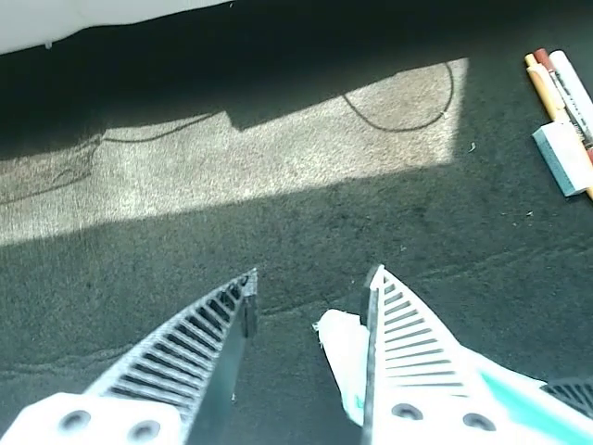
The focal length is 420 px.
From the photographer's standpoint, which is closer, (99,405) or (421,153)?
(99,405)

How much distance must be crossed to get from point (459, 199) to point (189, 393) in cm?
30.0

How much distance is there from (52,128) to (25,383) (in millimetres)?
205

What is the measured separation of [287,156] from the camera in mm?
348

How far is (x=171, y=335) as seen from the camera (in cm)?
10.1

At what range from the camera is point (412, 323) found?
4.18 inches

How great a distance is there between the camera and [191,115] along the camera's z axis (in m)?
0.357

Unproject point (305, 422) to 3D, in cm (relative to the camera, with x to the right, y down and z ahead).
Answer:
(1.3, 15.1, 30.9)

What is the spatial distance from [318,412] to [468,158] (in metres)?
0.229

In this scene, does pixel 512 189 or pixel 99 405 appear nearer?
pixel 99 405

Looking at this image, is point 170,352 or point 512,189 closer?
point 170,352

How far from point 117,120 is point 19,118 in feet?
0.277

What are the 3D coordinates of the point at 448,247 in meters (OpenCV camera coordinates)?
(0.126, 0.025, 0.332)

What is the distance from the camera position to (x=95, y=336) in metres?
0.327

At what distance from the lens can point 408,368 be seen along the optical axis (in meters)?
0.092

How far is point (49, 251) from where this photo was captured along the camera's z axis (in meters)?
0.341

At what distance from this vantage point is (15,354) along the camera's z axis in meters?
0.326

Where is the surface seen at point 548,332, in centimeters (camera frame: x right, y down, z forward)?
(19.6, 8.8, 31.8)

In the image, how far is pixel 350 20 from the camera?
1.194ft

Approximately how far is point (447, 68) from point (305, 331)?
0.246 metres

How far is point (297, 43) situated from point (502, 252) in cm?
24.0
